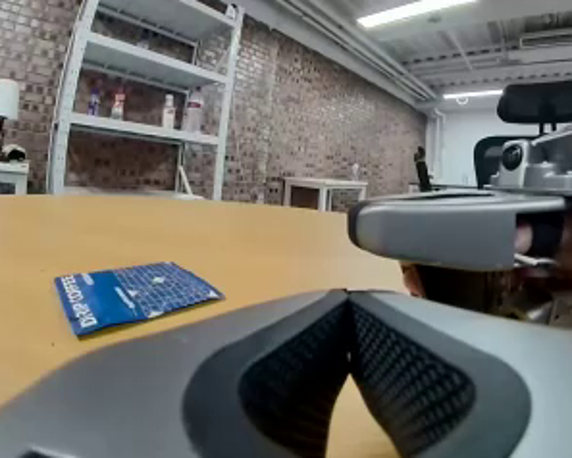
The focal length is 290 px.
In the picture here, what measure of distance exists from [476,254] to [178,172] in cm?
233.9

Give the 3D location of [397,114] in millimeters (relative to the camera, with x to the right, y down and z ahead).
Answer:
(1849, -1856, 4323)

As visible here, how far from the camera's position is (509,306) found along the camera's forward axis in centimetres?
15.1

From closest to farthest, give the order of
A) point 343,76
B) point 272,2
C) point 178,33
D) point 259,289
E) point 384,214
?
point 384,214 → point 259,289 → point 178,33 → point 272,2 → point 343,76

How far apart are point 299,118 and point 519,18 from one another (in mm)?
2978

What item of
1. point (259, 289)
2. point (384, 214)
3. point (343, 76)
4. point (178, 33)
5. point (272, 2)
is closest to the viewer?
point (384, 214)

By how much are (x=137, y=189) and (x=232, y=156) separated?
835 mm

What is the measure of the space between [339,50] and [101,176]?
9.626ft

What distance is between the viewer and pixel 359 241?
5.68 inches

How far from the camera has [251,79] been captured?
2.430 metres

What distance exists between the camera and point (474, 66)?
3.274 metres

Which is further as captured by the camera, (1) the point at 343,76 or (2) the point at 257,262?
(1) the point at 343,76

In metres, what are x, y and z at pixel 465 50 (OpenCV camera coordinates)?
(2.584, -2.478, 3.161)

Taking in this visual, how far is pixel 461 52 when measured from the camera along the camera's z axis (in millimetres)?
3068

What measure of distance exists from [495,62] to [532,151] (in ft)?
15.176

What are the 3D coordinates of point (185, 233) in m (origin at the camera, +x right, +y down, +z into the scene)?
(-0.160, 0.011, 0.475)

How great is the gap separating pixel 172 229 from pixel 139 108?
185.5 centimetres

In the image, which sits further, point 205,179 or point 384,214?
point 205,179

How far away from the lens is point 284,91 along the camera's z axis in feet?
8.870

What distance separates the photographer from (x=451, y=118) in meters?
3.994

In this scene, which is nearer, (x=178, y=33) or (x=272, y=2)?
(x=178, y=33)

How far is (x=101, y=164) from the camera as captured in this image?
1842 millimetres

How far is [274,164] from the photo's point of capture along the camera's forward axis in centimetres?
281.3
